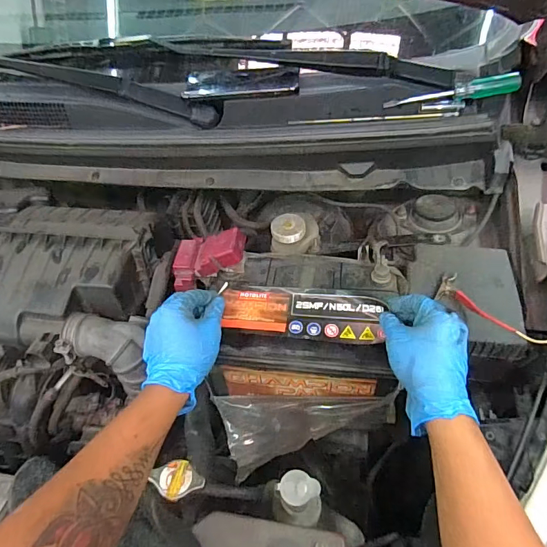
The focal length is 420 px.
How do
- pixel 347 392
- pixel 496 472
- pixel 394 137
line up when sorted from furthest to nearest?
pixel 394 137 → pixel 347 392 → pixel 496 472

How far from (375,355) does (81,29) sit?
2.067m

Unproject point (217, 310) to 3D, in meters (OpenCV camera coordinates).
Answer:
(-0.067, 0.045, 0.510)

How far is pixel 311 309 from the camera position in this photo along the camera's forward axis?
1.703 feet

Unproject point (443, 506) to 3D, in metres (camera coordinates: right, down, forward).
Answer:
(0.145, 0.200, 0.360)

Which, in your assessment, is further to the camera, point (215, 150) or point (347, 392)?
point (215, 150)

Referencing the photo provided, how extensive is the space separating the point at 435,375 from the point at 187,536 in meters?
0.305

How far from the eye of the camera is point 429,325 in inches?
16.73

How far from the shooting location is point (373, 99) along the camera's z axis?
60.2 cm

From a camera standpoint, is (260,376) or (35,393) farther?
(35,393)

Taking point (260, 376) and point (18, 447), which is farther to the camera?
point (18, 447)

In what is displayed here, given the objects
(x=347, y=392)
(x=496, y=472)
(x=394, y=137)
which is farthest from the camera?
(x=394, y=137)

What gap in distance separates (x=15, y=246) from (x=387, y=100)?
580 mm

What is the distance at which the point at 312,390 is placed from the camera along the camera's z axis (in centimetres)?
56.4

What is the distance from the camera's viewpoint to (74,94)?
64.9cm

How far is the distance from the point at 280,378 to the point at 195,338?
6.01 inches

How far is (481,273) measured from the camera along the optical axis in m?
0.566

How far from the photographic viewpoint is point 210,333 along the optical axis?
0.468 m

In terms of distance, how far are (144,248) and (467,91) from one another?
50.4cm

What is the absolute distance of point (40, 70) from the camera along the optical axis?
2.189ft

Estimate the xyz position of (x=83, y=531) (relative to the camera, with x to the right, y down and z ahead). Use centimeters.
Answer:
(-14.0, 19.0, 30.9)

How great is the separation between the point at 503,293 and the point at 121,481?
1.593 ft

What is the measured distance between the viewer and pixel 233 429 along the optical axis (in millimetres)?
593
